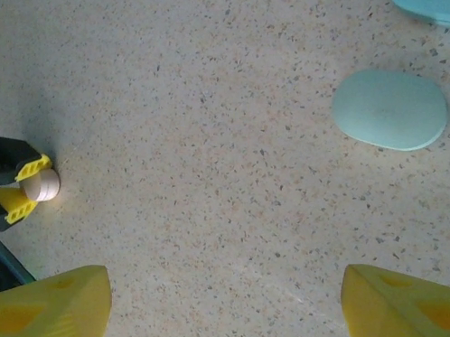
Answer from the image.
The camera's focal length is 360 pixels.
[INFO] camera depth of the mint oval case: 0.19 meters
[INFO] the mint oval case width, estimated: 0.04 meters
